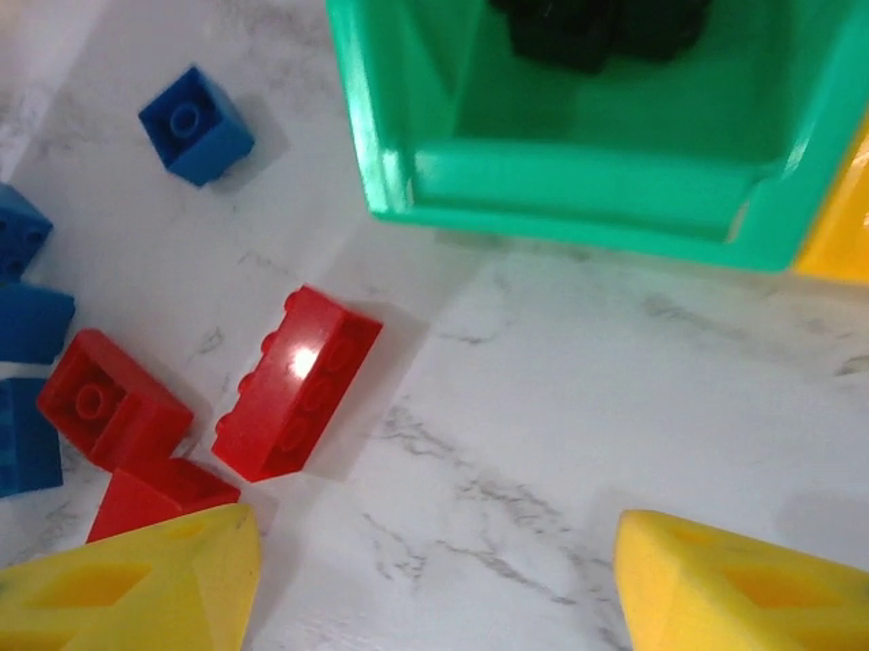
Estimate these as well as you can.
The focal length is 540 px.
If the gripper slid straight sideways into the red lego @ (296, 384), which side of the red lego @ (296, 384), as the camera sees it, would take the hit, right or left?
right

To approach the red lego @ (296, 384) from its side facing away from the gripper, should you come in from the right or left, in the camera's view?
left

